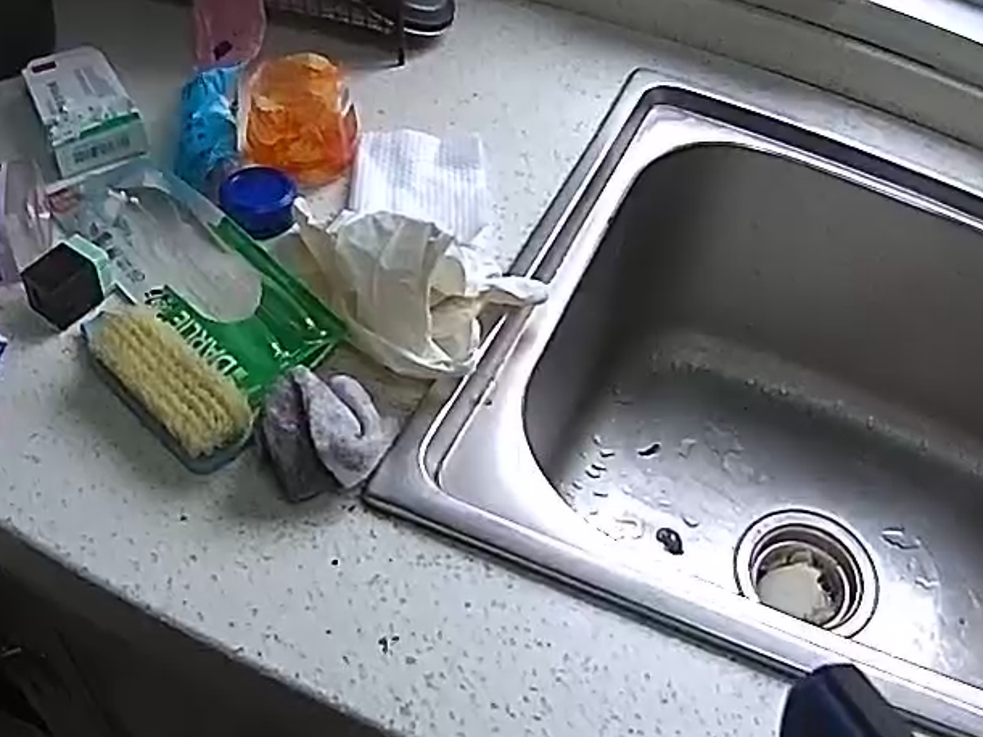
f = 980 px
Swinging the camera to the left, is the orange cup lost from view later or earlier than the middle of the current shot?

Later.

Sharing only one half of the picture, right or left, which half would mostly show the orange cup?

Left.

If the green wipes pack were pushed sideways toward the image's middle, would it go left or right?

Right.

